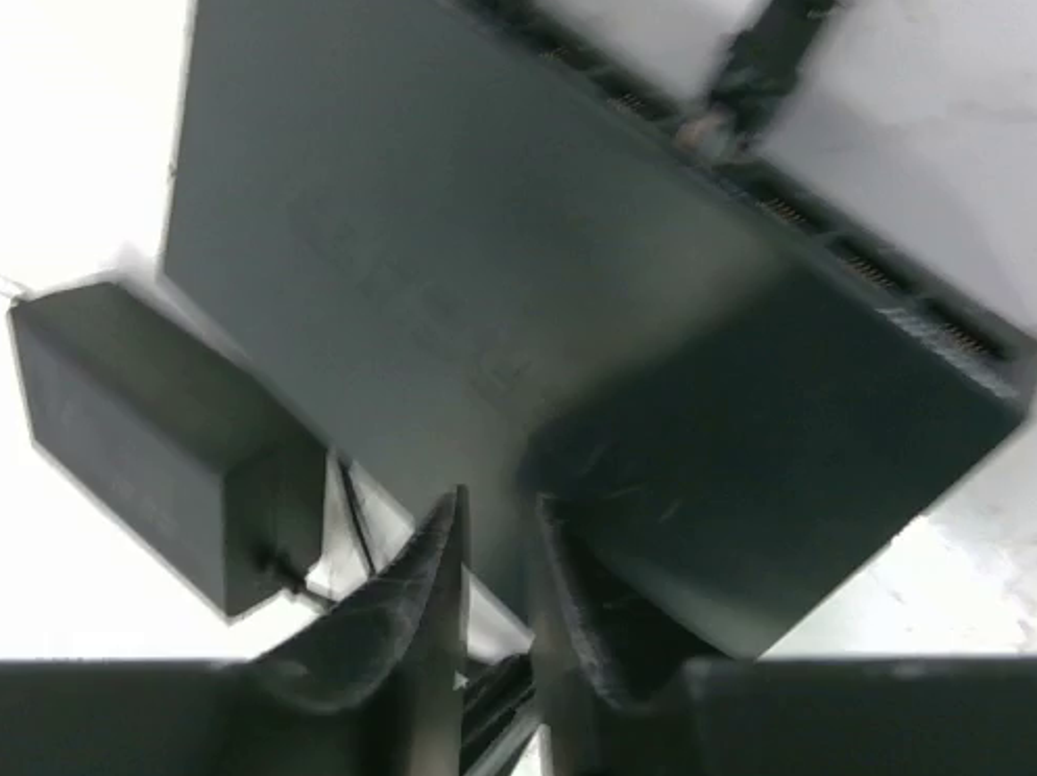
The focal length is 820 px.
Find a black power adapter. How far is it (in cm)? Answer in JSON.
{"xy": [155, 451], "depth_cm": 21.9}
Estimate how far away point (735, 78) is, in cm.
10.9
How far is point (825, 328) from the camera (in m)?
0.107
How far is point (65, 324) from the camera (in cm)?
24.3
